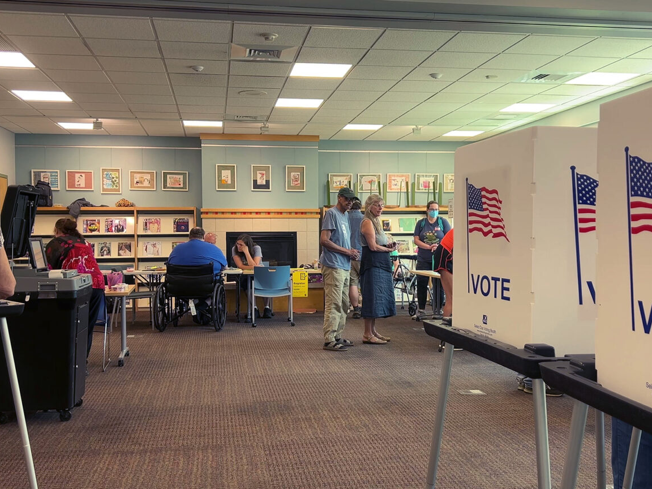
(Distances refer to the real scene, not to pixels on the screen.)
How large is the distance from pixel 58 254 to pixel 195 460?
2.42 meters

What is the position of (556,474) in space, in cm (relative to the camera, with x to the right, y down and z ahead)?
(110, 110, 266)

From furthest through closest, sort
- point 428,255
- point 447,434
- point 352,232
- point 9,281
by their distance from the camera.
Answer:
point 428,255 > point 352,232 > point 447,434 > point 9,281

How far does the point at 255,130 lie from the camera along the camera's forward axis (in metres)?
9.88

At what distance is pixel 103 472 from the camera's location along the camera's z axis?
2.72m

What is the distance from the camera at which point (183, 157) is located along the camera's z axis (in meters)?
10.7

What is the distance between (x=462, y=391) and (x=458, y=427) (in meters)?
0.79

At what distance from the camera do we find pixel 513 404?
3755mm

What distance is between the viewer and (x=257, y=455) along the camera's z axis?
2922 mm

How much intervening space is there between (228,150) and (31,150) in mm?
3512

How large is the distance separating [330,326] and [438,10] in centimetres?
312

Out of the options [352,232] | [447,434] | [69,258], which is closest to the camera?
[447,434]

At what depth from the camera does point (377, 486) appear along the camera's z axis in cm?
251

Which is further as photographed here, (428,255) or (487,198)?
(428,255)

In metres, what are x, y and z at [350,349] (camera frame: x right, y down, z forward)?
(0.25, 1.08, 5.73)

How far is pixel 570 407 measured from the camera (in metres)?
3.67

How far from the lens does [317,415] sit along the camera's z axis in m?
3.57

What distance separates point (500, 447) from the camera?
9.77ft

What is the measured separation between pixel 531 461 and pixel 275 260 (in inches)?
310

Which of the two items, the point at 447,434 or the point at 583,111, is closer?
the point at 447,434

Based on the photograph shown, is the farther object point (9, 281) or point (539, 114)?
point (539, 114)

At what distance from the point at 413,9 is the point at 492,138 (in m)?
3.22

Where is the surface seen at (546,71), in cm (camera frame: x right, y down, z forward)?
(247, -194, 621)
